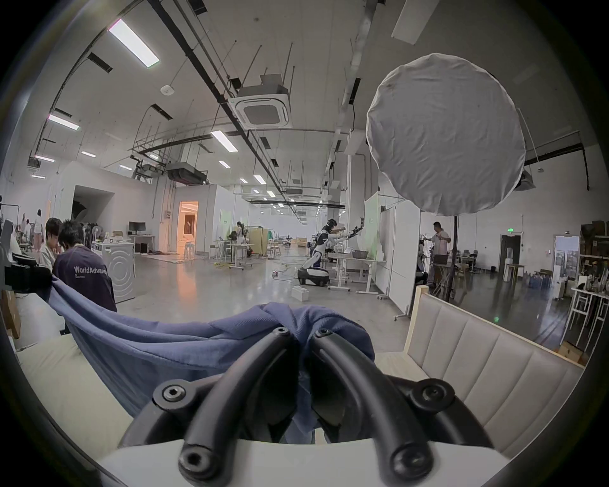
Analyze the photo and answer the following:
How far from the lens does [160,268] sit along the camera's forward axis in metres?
3.934

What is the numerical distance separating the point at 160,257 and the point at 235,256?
303.9 cm

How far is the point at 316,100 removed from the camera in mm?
4148

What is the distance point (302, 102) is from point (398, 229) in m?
4.508

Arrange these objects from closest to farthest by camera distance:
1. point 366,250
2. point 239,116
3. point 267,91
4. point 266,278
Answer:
point 267,91
point 239,116
point 366,250
point 266,278

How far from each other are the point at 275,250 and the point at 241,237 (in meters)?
1.440

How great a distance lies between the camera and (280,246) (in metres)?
6.864

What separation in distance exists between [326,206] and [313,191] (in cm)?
117.9

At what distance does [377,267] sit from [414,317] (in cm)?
326.1

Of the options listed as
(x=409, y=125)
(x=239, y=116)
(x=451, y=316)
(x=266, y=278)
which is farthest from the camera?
(x=266, y=278)

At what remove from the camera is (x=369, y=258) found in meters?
3.704

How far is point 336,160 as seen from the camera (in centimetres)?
643.8

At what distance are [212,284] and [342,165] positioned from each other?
6056 mm

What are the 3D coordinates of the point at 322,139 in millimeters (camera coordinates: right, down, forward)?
(633, -3826, 5911)

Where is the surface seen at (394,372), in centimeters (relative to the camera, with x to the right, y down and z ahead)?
(41.7, 60.0, 63.0)

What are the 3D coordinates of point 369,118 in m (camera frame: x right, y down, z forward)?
(0.320, -0.619, 0.709)

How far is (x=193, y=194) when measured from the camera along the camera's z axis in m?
6.368

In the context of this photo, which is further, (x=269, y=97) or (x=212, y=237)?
(x=212, y=237)

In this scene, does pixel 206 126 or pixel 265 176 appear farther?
pixel 265 176

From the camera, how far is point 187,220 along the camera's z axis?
21.538ft

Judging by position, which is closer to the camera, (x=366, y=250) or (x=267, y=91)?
(x=267, y=91)

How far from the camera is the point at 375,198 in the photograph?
3.674m

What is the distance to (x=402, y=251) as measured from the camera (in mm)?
2638
